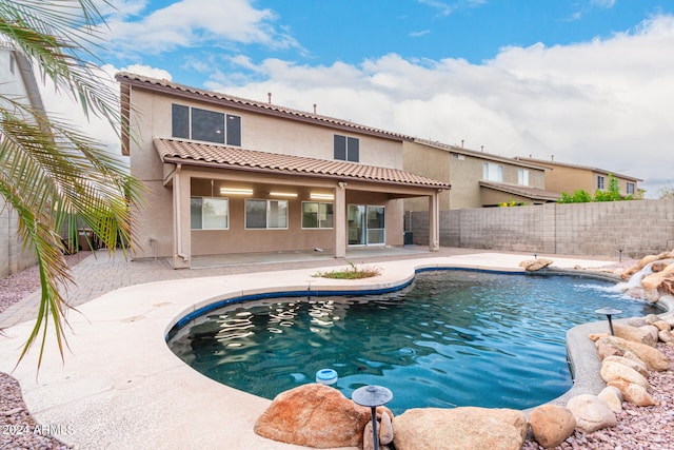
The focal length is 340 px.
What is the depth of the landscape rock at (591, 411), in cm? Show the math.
Edges: (582, 394), (600, 429)
Actual size: about 29.6 cm
Size in pixels = sqrt((600 - 582)^2 + (429 - 394)^2) = 39 px
Distance = focal length * actual size / size in pixels = 340 * 29.6 / 39 = 258.1 cm
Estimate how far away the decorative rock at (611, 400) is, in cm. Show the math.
Edges: (601, 390), (621, 410)
Actual size: about 24.1 cm
Size in pixels = sqrt((621 - 601)^2 + (410 - 390)^2) = 28 px
Distance = focal length * actual size / size in pixels = 340 * 24.1 / 28 = 292.6 cm
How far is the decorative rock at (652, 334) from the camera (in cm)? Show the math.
Edges: (643, 325), (656, 346)
Actual size: about 31.7 cm
Size in pixels = sqrt((656 - 643)^2 + (346 - 325)^2) = 25 px
Distance = focal length * actual size / size in pixels = 340 * 31.7 / 25 = 431.1 cm
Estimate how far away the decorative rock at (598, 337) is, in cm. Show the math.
Edges: (589, 338), (610, 335)
Actual size: about 27.6 cm
Size in pixels = sqrt((610 - 589)^2 + (338 - 335)^2) = 21 px
Distance = focal length * actual size / size in pixels = 340 * 27.6 / 21 = 446.9 cm
